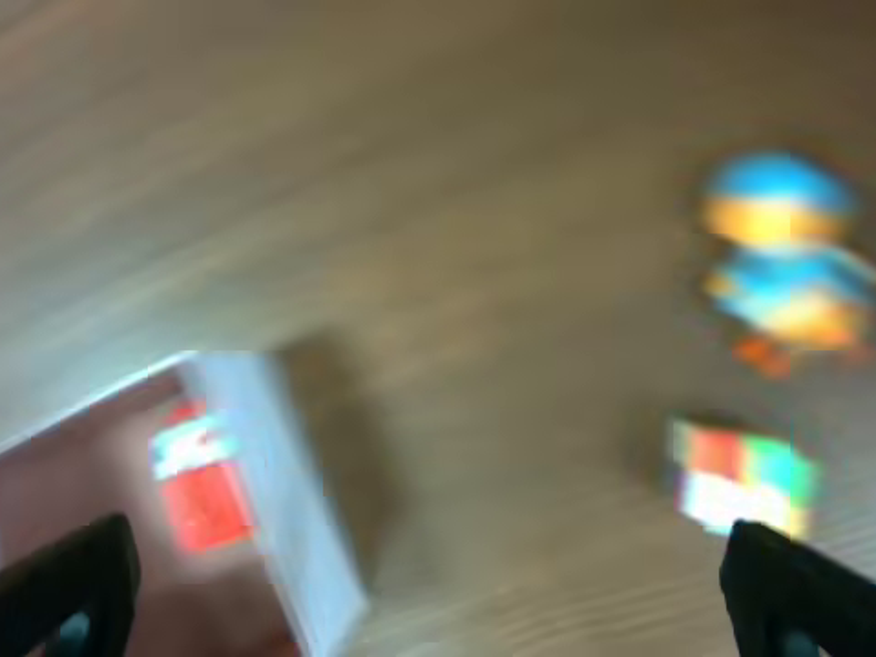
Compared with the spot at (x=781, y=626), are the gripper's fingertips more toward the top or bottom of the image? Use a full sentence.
The gripper's fingertips are closer to the top edge than the spot at (x=781, y=626).
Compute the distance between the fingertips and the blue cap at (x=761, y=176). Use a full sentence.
From the end effector fingertips to the blue cap at (x=761, y=176) it is 34.9 cm.
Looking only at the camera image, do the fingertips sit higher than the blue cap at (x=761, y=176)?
No.
